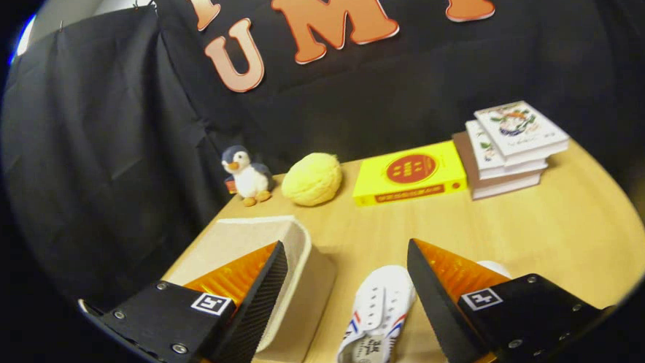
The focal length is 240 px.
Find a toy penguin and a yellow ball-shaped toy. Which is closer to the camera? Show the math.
Toy penguin: pixel (251, 172), depth ≈ 73.3 cm
Yellow ball-shaped toy: pixel (312, 180), depth ≈ 58.9 cm
Comparison: 58.9 < 73.3
Answer: yellow ball-shaped toy
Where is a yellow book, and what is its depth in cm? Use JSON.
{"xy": [416, 172], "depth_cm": 52.3}
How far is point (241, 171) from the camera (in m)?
0.724
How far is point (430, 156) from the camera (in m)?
0.565
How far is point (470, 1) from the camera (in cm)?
51.6
